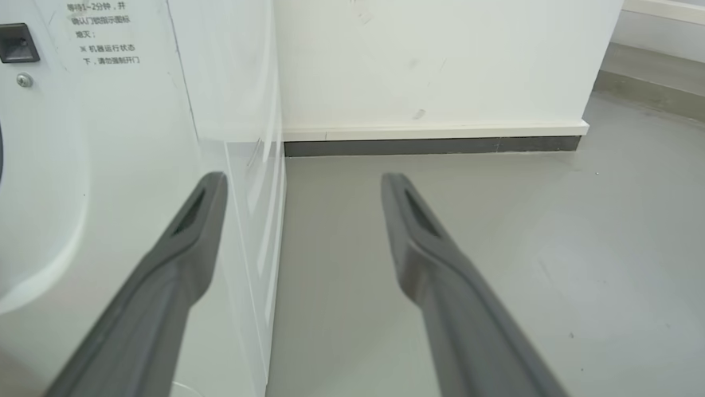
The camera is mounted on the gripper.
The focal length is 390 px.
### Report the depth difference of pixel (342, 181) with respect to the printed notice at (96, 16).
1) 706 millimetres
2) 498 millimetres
1)

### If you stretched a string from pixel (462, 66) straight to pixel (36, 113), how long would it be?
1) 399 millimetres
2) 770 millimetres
2)

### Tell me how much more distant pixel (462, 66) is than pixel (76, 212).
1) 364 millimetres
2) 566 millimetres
2)

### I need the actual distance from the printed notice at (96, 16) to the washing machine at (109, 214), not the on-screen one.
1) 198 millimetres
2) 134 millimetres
2)

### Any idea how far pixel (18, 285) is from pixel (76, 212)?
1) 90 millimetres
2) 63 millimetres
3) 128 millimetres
3)

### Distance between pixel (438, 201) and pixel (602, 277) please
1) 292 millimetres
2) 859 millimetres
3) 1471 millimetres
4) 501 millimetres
1)

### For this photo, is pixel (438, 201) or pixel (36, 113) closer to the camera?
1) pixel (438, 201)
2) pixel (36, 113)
2)

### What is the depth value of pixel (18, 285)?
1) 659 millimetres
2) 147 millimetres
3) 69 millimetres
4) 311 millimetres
4)

